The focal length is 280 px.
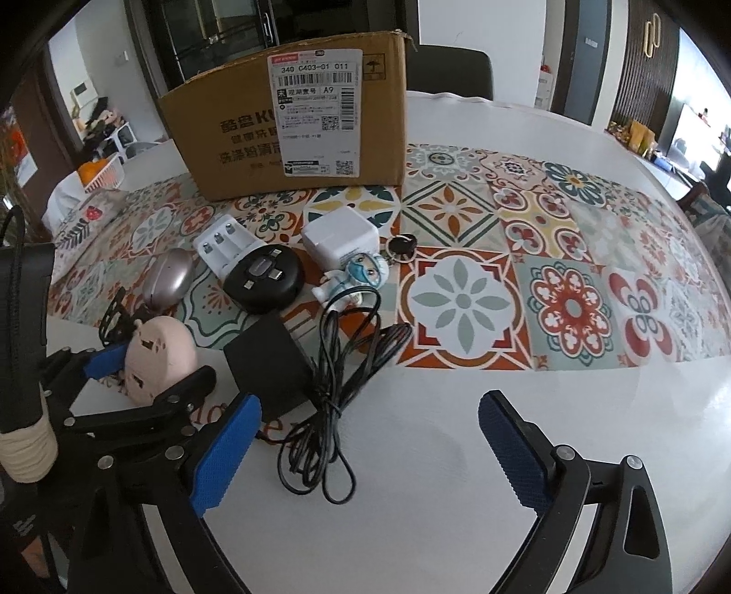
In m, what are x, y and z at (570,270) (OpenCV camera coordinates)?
(0.171, -0.037, 0.192)

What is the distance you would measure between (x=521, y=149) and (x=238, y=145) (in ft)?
1.190

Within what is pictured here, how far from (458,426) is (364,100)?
24.0 cm

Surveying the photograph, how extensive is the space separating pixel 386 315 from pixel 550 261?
5.85 inches

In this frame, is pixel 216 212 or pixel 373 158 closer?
pixel 373 158

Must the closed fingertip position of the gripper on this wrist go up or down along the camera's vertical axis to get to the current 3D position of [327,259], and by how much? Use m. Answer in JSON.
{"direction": "up", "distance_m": 0.073}

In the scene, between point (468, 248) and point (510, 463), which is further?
point (468, 248)

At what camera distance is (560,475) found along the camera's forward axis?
0.189 feet

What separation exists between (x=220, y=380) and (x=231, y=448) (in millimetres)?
102

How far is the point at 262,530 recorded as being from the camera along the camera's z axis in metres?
0.119

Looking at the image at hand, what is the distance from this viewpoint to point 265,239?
235 mm

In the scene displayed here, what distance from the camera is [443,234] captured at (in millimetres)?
220

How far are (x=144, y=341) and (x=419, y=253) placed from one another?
0.211 m

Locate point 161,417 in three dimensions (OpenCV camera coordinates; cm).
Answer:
(-9.8, 4.9, 10.0)

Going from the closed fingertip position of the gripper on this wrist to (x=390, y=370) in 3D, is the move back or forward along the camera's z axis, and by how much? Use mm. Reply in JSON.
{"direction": "forward", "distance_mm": 36}

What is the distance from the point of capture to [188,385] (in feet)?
0.430

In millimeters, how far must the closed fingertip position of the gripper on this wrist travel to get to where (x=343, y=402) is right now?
19

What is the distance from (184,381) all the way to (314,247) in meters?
0.121

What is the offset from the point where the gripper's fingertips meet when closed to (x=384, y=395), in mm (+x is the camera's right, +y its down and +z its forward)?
(8, 10, 28)

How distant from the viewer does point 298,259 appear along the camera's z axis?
0.617 ft

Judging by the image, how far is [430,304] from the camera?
18.6 cm

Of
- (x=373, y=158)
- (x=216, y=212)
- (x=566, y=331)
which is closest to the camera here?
(x=566, y=331)

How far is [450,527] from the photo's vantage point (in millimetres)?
116

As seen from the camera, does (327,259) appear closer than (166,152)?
Yes

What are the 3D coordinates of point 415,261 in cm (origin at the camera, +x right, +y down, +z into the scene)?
(3.5, -4.0, 20.7)

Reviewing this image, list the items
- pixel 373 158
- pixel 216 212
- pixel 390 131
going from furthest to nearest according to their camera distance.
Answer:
pixel 216 212
pixel 373 158
pixel 390 131

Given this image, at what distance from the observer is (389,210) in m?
0.239
